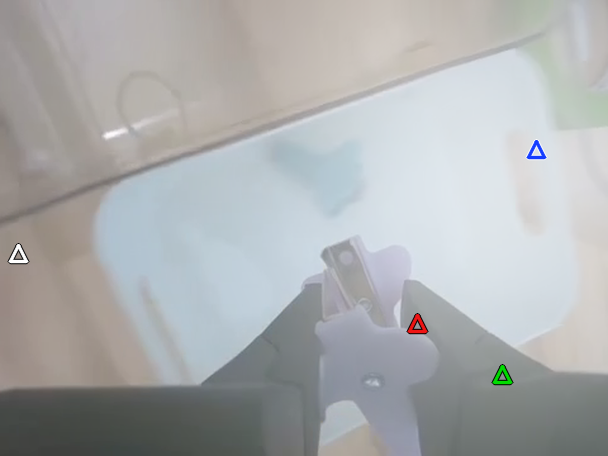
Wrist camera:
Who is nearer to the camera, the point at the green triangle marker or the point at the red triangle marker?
the point at the green triangle marker
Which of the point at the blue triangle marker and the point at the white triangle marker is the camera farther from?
the point at the blue triangle marker
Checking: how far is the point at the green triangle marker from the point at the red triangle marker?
~0.9 inches
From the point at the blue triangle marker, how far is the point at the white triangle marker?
~12.9 inches
